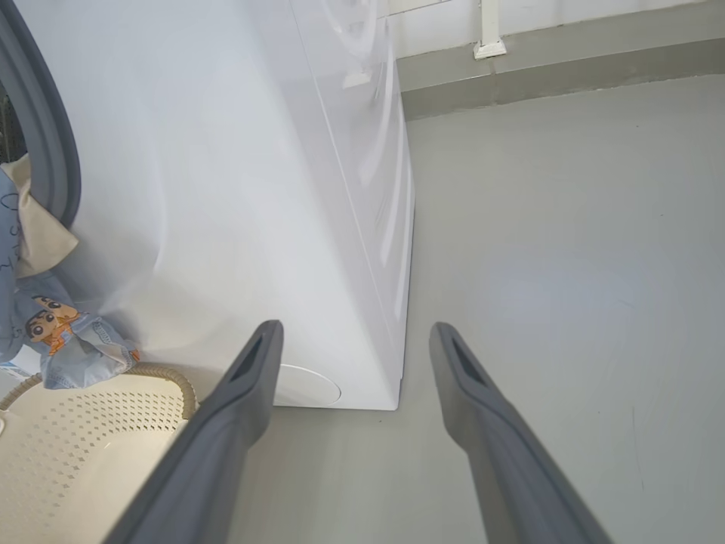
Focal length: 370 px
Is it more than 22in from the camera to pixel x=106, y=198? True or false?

False

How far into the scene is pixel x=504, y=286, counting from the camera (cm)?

50.0cm

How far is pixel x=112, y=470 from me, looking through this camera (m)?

0.470m

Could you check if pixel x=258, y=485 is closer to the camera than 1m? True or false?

True

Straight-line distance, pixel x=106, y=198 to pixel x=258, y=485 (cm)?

34.1cm

